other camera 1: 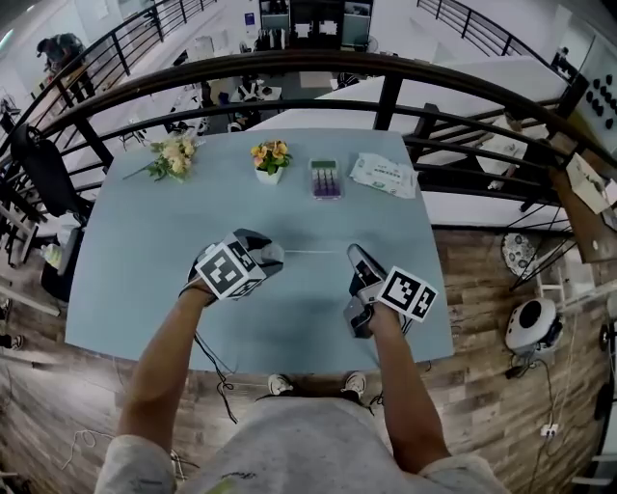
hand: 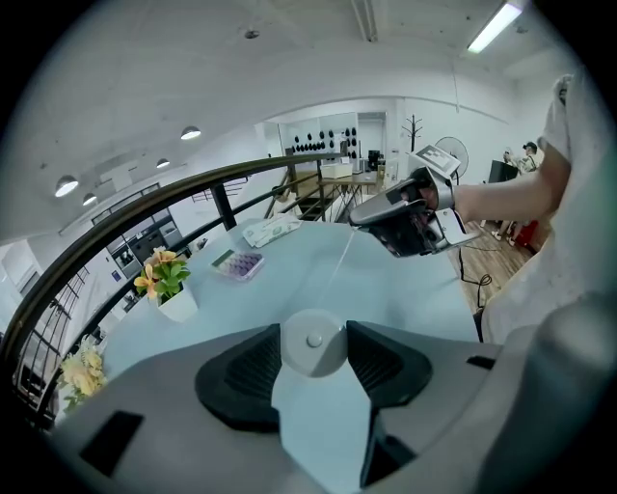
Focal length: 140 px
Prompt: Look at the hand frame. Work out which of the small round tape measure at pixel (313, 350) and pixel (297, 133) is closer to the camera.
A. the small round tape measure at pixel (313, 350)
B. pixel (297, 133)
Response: A. the small round tape measure at pixel (313, 350)

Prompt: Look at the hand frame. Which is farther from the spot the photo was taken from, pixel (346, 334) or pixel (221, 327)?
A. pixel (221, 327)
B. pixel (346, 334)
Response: A. pixel (221, 327)

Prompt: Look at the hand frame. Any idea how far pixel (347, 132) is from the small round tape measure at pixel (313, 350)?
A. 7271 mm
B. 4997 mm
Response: B. 4997 mm

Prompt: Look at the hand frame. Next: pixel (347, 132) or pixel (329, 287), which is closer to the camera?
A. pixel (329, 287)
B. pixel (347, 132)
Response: A. pixel (329, 287)

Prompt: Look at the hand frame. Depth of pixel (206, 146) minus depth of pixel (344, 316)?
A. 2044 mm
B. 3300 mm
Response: B. 3300 mm

